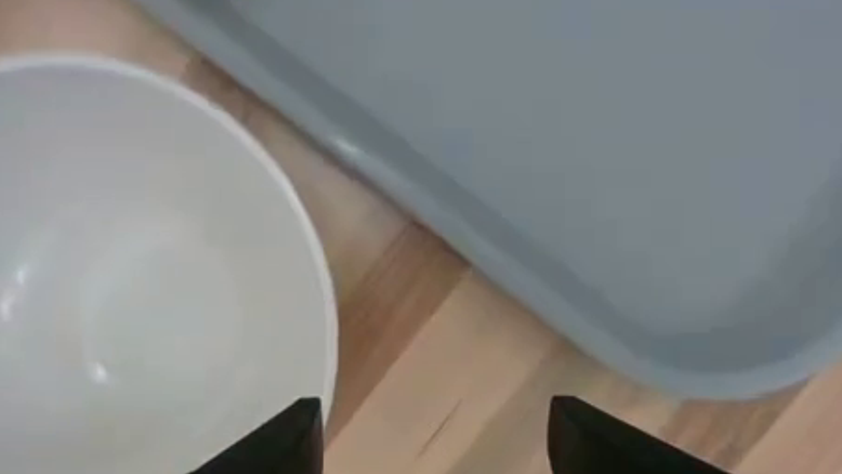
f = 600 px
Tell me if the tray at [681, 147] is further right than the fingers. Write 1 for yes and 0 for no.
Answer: 1
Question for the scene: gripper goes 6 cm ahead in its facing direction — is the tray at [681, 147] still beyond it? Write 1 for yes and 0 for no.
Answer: 1
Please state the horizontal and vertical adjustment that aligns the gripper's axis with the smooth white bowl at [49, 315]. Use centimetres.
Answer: Left 14.6 cm and down 2.5 cm.
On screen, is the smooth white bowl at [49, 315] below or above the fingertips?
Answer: Above.
